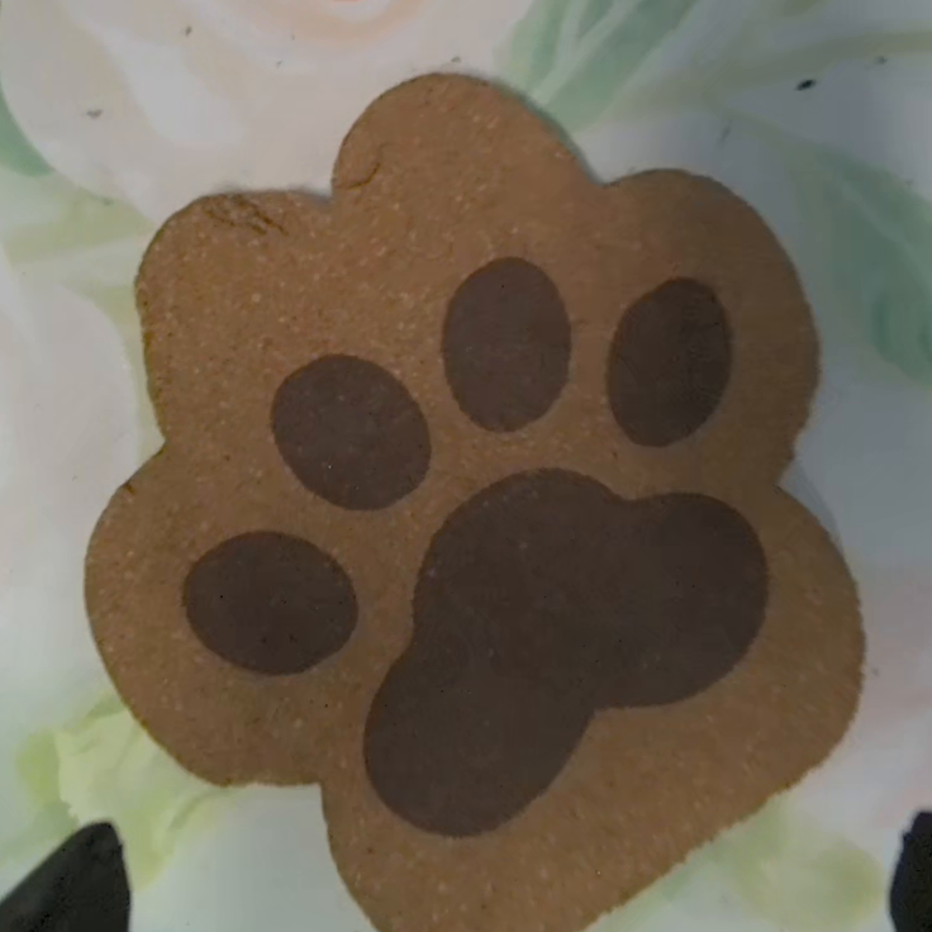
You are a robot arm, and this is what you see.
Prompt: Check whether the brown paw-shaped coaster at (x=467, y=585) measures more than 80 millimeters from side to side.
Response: yes

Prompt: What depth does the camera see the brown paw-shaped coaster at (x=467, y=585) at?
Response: ~13.2 centimeters

